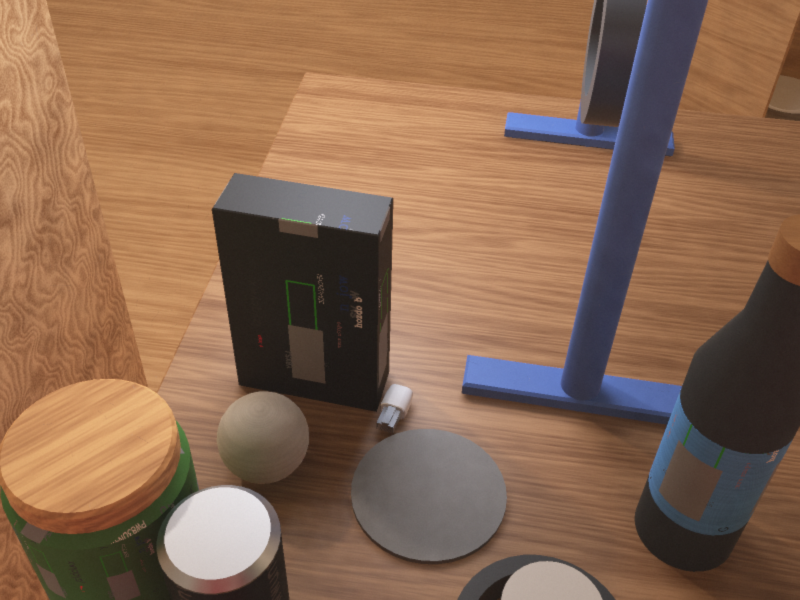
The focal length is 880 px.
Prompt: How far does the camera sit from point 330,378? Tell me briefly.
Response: 58.4 centimeters from the camera.

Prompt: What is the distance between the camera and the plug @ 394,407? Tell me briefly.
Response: The depth is 58.5 centimeters.

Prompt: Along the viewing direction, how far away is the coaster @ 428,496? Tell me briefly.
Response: About 54.5 centimeters.

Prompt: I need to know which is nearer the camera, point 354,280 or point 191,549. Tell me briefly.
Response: Closer: point 191,549

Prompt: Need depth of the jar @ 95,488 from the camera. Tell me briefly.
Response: 37.4 centimeters, roughly.

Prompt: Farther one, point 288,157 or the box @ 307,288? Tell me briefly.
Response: It would be point 288,157.

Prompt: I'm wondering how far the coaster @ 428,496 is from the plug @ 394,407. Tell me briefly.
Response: Approximately 6.8 centimeters.

